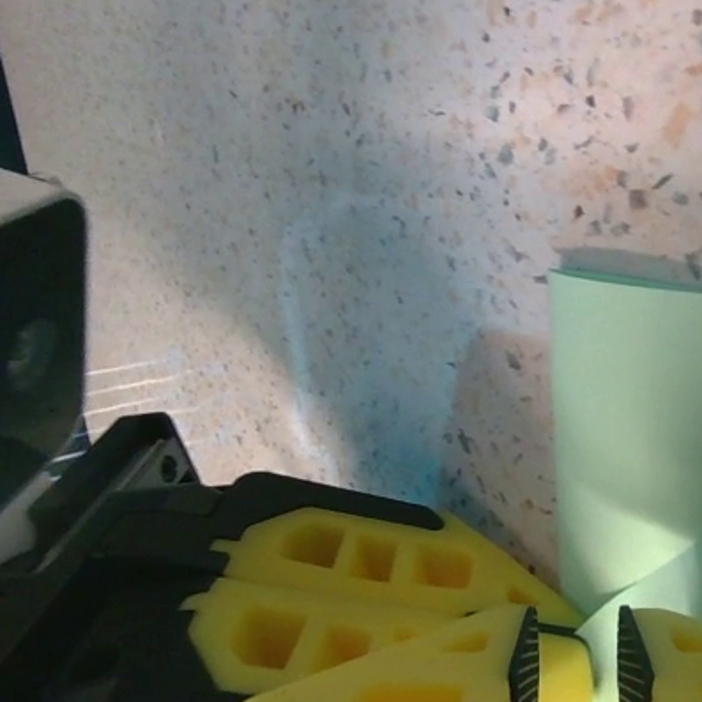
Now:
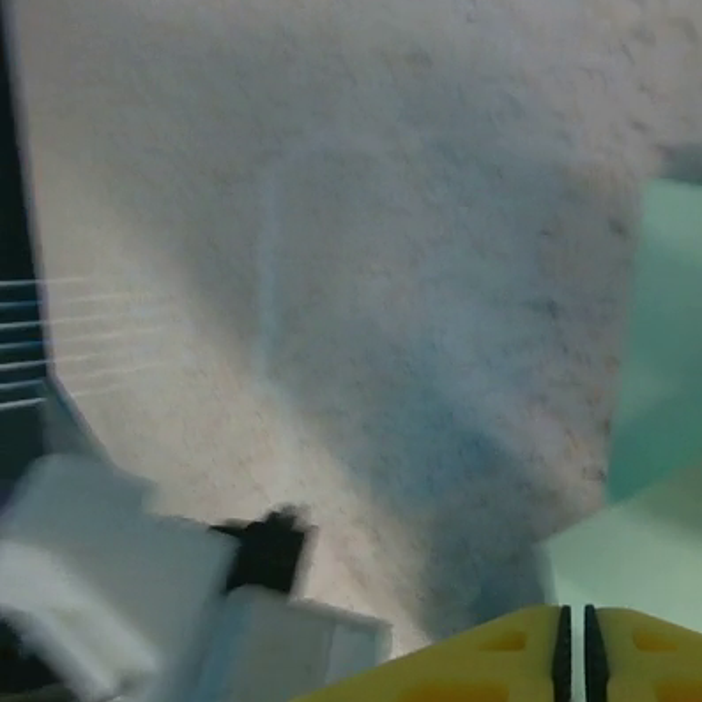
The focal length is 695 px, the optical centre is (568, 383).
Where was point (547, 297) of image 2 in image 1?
[463, 432]
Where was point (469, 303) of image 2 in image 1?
[398, 432]
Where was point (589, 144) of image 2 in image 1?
[476, 274]
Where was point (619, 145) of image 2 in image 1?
[503, 277]
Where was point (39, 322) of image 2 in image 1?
[83, 417]
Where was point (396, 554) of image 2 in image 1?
hidden
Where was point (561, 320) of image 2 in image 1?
[478, 458]
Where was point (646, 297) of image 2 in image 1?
[550, 441]
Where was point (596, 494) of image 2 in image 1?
hidden
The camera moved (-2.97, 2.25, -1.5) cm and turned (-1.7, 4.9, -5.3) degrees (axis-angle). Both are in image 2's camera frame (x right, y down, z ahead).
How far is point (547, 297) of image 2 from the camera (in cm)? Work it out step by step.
In image 1: (463, 432)
Lens distortion: small
Corrected for the turn = (463, 432) rotated by (1.7, -4.9, 5.3) degrees = (398, 399)
Disparity in x = 398 - 547 = -149 px
Pixels from centre = 398 - 568 = -170 px
Depth = (focal length * move right - pixels from centre * move ahead) / disparity = (695 * (-2.97) - (-170) * (-1.5)) / (-149) = (-2064.15 - 255) / (-149) = -2319.15 / (-149) = 15.6 cm
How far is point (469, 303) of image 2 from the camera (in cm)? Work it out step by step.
In image 1: (398, 432)
Lens distortion: small
Corrected for the turn = (398, 432) rotated by (1.7, -4.9, 5.3) degrees = (331, 393)
Disparity in x = 331 - 469 = -138 px
Pixels from centre = 331 - 568 = -237 px
Depth = (focal length * move right - pixels from centre * move ahead) / disparity = (695 * (-2.97) - (-237) * (-1.5)) / (-138) = (-2064.15 - 355.5) / (-138) = -2419.65 / (-138) = 17.5 cm
